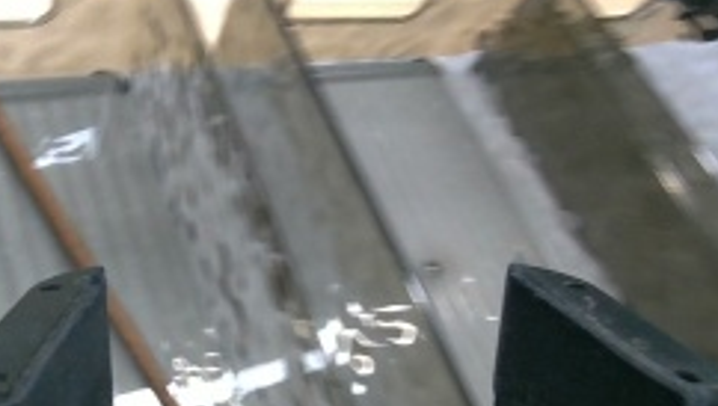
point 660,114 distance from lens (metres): 0.326
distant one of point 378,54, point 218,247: point 378,54
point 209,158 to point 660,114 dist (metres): 0.215
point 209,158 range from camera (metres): 0.228
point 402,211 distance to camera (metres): 0.324
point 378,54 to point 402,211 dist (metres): 0.101
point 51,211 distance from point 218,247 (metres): 0.069
